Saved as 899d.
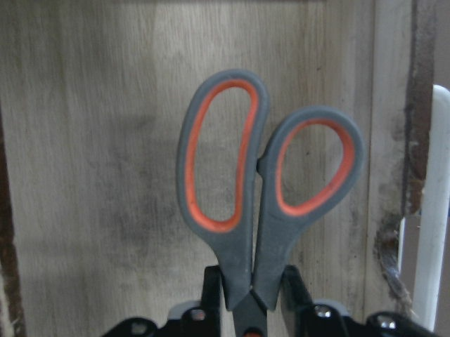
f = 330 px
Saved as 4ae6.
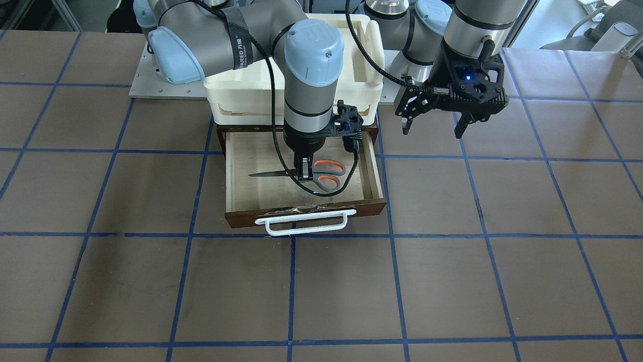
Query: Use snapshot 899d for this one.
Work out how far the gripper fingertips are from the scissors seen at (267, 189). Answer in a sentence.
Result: The scissors seen at (267, 189) is 0.056 m away.
